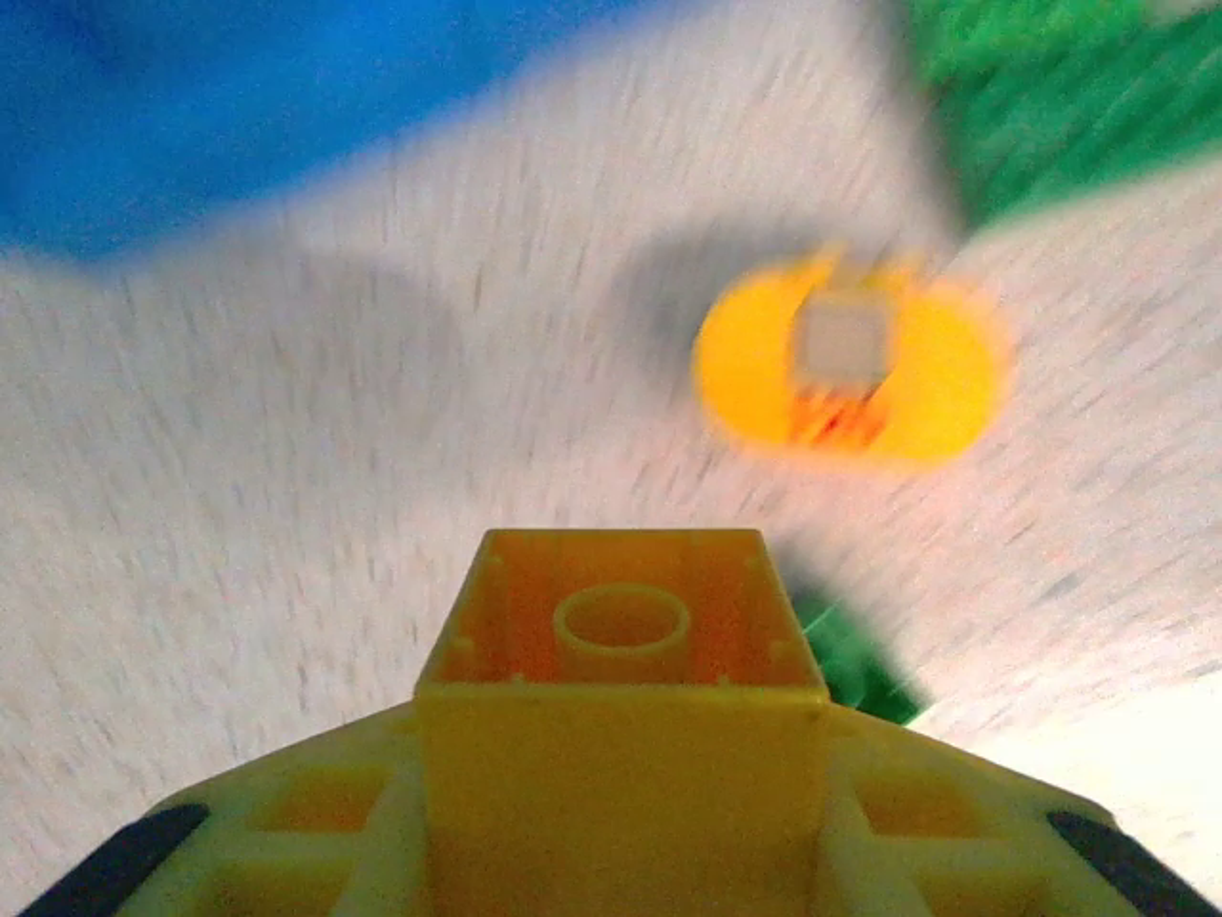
> Which vertical edge of the frame is the closest one to the rounded yellow lego @ (875, 363), right or left?
right
> Should a person facing the camera turn right to look at the green lego @ (860, 677)?
no
> If this photo were flipped left to right, which half would the rounded yellow lego @ (875, 363) appear in, left or right?
left
